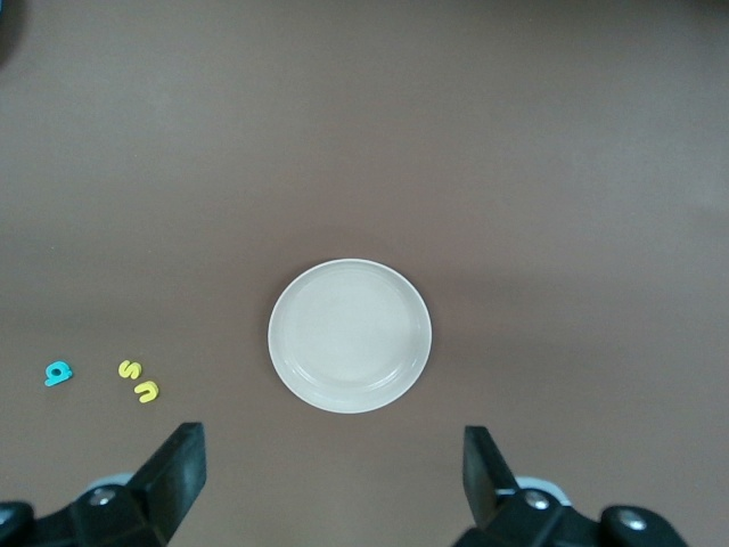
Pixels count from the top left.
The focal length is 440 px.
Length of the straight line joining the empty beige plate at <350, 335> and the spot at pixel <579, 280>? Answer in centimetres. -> 29.9 cm
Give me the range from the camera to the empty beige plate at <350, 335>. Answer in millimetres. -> 557 mm
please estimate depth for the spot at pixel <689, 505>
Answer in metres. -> 0.632 m
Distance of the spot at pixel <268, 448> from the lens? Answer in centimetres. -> 58.9 cm
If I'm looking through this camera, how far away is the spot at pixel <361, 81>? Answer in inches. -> 19.6 in
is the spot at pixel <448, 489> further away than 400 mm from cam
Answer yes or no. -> Yes
